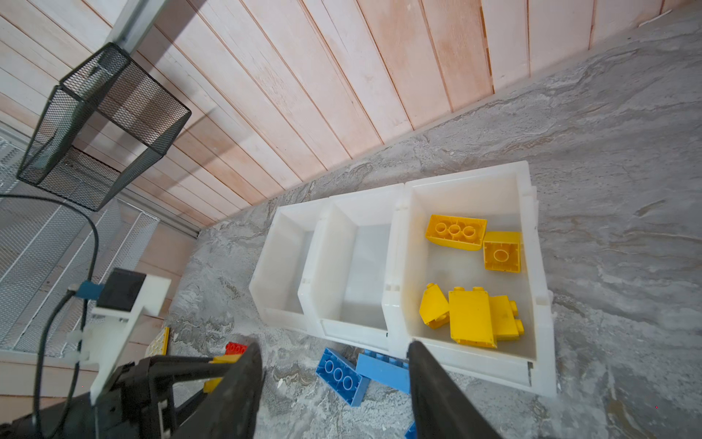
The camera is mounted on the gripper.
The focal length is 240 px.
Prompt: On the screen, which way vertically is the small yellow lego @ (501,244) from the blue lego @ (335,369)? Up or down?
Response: up

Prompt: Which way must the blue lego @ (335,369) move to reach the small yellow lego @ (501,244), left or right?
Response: right

